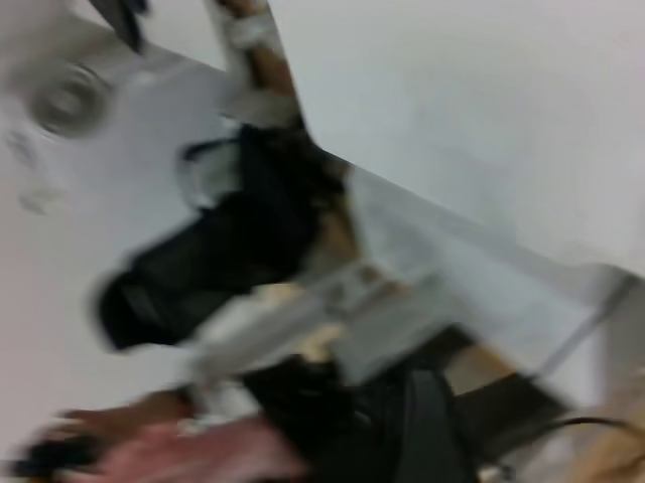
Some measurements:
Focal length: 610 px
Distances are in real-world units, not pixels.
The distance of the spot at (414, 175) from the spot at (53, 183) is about 252.7 cm.
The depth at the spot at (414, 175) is 60.5 cm.
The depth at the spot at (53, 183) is 277.4 cm.
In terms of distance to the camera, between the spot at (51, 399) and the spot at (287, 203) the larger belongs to the spot at (51, 399).
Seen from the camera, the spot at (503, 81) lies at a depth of 44.3 cm.
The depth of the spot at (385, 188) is 113.0 cm.
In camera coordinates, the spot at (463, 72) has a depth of 47.4 cm.
